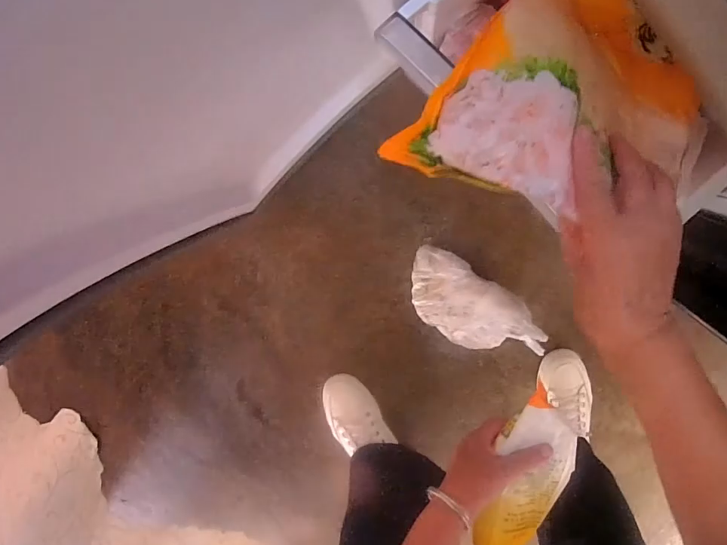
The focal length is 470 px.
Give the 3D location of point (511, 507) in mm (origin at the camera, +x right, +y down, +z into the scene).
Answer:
(149, 246, 423)

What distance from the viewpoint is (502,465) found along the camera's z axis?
429mm

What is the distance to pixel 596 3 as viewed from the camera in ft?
1.019

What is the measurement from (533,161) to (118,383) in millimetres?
938

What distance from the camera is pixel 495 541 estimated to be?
0.420 m

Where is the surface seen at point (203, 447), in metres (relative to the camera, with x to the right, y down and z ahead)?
(-0.359, 0.352, 0.911)

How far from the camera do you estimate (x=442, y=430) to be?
79.4 cm

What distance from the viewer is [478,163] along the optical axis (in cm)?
28.2

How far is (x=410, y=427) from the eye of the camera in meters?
0.798

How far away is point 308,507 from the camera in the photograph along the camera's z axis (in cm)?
90.4

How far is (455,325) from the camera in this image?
2.252ft

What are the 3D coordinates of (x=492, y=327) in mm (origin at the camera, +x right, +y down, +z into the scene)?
(192, 82, 672)

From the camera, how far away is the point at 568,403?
682 millimetres
